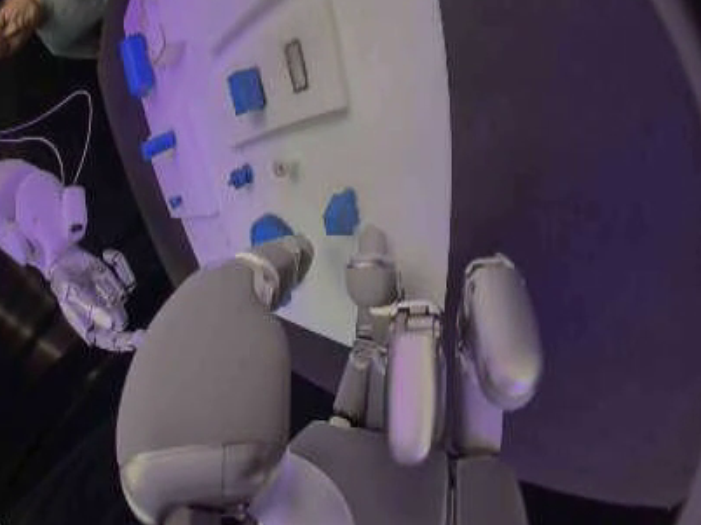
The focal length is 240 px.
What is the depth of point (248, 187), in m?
0.198
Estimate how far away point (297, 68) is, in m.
0.111
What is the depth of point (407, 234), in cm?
13.4
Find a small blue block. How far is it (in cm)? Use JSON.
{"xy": [245, 86], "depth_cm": 11.9}
